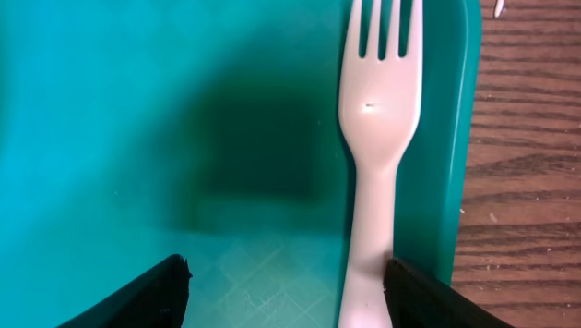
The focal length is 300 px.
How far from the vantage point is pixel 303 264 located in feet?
0.370

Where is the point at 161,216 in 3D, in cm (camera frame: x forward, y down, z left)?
(11.3, 2.0, 4.9)

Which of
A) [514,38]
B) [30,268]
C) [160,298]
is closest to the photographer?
[160,298]

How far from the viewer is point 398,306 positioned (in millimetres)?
85

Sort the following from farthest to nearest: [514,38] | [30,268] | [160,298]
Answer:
[30,268]
[514,38]
[160,298]

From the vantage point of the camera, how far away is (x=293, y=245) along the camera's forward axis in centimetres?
11.2

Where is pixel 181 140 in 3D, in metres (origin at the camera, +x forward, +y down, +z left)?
(0.108, -0.008, 0.040)

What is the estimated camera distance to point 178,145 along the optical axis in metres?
0.109

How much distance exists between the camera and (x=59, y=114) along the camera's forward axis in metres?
0.110

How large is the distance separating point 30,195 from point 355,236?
0.127 m

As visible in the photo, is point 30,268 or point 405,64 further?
point 30,268

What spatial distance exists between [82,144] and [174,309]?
0.072 m

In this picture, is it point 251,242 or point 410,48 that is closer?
point 410,48

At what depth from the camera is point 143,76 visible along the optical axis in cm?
10.6

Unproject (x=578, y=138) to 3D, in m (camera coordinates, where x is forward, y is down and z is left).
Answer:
(0.103, -0.009, -0.098)

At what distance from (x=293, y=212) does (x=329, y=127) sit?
3.3 cm

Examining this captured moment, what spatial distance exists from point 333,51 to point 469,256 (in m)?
0.090

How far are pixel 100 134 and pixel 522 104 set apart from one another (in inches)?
5.92

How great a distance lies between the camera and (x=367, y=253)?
104 mm

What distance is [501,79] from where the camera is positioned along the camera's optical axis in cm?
10.1

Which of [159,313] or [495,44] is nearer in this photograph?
[159,313]

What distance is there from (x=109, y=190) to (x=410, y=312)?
0.111 m

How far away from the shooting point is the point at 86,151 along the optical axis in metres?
0.112
